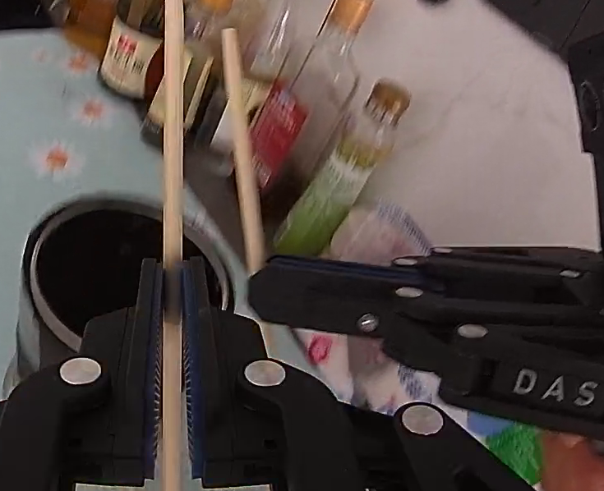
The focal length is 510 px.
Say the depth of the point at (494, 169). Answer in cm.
40.8
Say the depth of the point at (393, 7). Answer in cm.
42.8
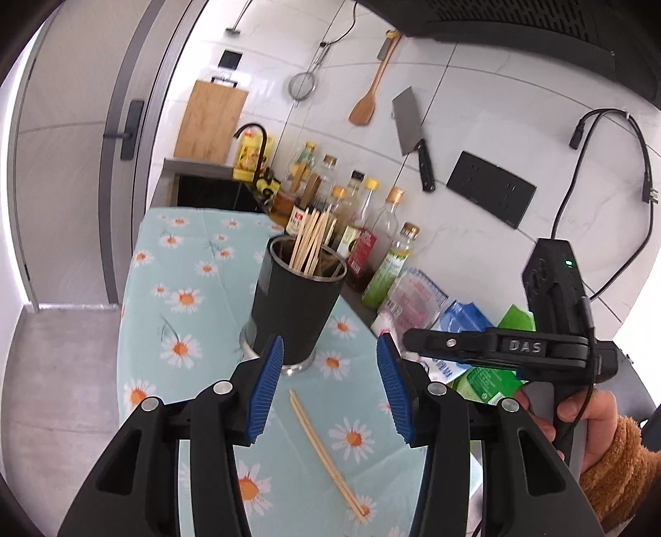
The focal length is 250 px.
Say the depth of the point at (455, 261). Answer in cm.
46.1
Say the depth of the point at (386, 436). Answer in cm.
30.1
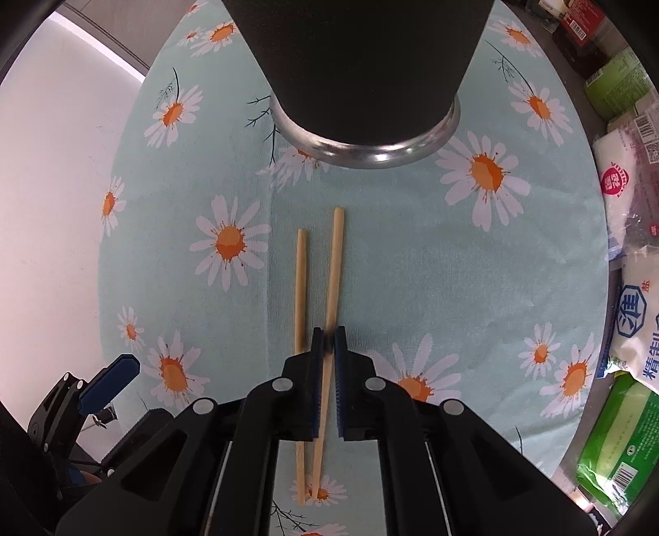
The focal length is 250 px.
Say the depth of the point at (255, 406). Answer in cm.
6.8
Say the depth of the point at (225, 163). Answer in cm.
13.9
